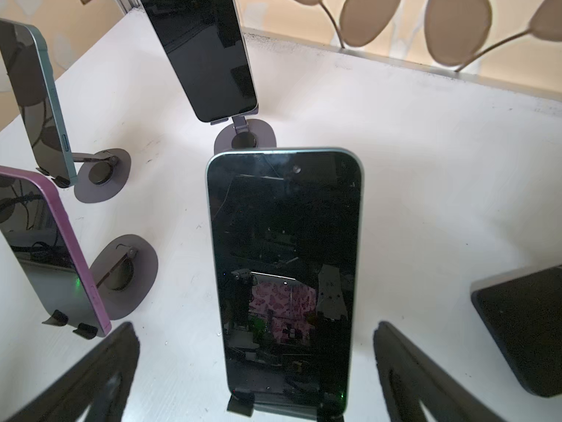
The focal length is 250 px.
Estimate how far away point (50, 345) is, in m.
0.261
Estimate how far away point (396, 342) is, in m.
0.084
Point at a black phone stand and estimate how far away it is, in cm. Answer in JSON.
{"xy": [240, 405], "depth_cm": 15.3}
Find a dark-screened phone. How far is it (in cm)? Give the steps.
Position in the image: (284, 270)
Opposite edges: (217, 284), (354, 284)
Span in pixels = 354 - 217 = 137 px
True span: about 7.1 cm
Distance = focal length * true span / span in pixels = 250 * 7.1 / 137 = 13.0 cm
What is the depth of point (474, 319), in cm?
20.6
